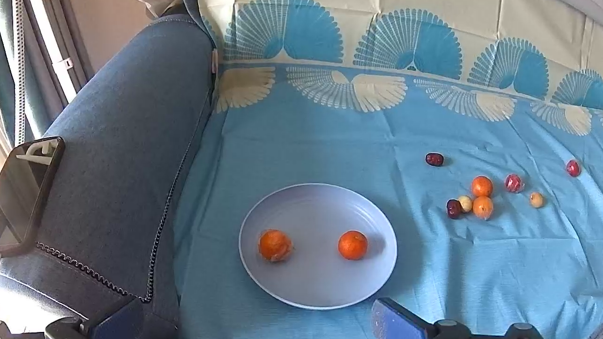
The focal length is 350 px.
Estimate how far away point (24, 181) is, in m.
0.308
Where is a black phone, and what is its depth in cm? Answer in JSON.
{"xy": [10, 220], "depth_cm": 27.2}
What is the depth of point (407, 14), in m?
0.627
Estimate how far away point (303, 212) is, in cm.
47.4
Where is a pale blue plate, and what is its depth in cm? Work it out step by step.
Location: (313, 213)
Edge pixels: (239, 246), (396, 246)
Apparent size = 396 - 239 = 157 px
True size ≈ 19.6 cm
Distance from the camera = focal length · true size / apparent size = 350 · 19.6 / 157 = 43.7 cm
